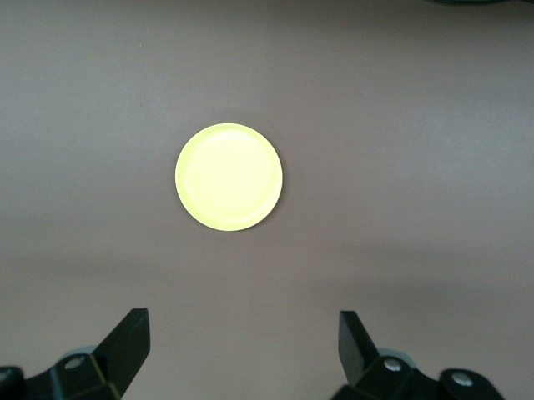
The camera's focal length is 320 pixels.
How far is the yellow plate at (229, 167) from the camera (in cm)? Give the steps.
Actual size: about 18.4 cm
Opposite edges: (229, 123), (229, 230)
Size in the image = 230 - 123 = 107 px
Depth = focal length * actual size / size in the image = 320 * 18.4 / 107 = 55.0 cm
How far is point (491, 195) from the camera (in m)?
0.555
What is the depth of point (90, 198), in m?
0.580
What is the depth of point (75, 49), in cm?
55.3
